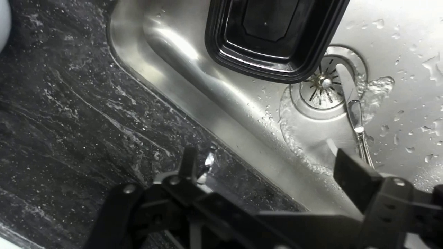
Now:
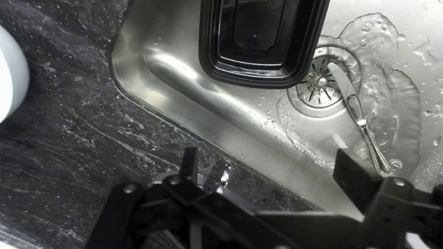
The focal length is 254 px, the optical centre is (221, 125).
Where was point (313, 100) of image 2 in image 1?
[314, 101]
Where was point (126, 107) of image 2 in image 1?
[120, 78]
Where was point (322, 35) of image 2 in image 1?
[336, 33]
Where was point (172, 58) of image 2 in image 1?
[175, 35]
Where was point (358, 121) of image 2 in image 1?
[356, 128]
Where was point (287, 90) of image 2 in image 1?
[290, 86]
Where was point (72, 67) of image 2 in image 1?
[63, 23]
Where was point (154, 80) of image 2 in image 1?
[152, 55]
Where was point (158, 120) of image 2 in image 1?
[153, 97]
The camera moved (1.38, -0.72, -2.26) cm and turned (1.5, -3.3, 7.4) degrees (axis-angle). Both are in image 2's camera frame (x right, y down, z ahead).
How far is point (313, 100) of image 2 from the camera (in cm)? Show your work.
Match in image 1: (314, 101)
Lens distortion: small
With the camera's turn undone = (314, 101) rotated by (-1.5, 3.3, -7.4) degrees = (327, 94)
Parallax in x = 327 − 313 = 14 px
Pixels from centre = 327 − 221 = 106 px
Depth = (focal length × move right − pixels from centre × move ahead) / parallax = (254 × 1.38 − 106 × (-2.26)) / 14 = (350.52 − (-239.56)) / 14 = 590.08 / 14 = 42.1 cm
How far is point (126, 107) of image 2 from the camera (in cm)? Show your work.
Match in image 1: (120, 78)
Lens distortion: small
With the camera's turn undone = (120, 78) rotated by (-1.5, 3.3, -7.4) degrees = (132, 98)
Parallax in y = 98 − 107 = -9 px, too small to triangulate
Depth ≈ 27.2 cm
